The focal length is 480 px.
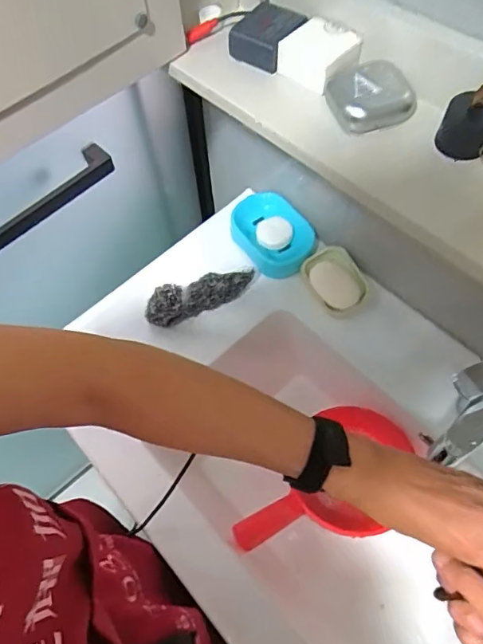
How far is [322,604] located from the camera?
0.653 meters

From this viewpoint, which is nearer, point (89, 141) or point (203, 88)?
point (203, 88)

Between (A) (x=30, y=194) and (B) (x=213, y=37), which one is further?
(A) (x=30, y=194)

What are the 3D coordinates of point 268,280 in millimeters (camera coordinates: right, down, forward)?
(40, -66, 782)

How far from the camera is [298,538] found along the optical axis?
69.9 cm

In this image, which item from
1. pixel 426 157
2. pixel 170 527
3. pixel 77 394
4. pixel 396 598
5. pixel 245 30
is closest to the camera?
pixel 77 394

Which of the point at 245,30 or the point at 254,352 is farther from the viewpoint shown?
the point at 254,352

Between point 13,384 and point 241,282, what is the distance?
0.492m

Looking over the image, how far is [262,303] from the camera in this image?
76.3 centimetres

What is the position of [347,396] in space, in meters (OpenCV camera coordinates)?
(0.158, 0.114, 0.750)

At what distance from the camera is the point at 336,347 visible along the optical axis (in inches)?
29.45

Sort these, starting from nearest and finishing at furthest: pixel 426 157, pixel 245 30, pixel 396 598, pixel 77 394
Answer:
pixel 77 394 < pixel 426 157 < pixel 245 30 < pixel 396 598

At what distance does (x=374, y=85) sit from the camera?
1.537 ft

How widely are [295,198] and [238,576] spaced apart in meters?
0.600

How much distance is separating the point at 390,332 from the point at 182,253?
0.352 m

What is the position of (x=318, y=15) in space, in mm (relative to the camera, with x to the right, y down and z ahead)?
(79, -322, 527)

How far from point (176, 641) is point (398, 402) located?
0.453m

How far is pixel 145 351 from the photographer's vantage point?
14.87 inches

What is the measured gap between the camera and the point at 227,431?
37.4 centimetres

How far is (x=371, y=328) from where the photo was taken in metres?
0.733

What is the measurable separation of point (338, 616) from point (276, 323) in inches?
16.24

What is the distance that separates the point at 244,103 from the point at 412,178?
0.623 feet

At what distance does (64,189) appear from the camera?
674 mm
